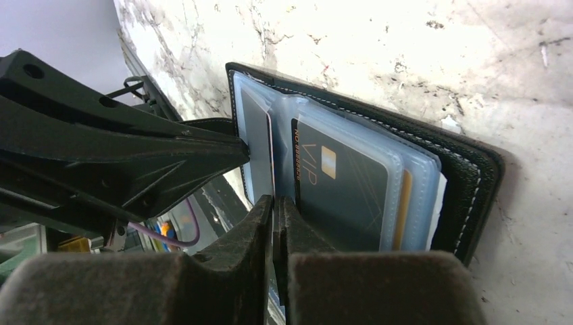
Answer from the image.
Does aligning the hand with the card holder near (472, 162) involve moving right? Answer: Yes
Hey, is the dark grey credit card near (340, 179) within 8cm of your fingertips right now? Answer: Yes
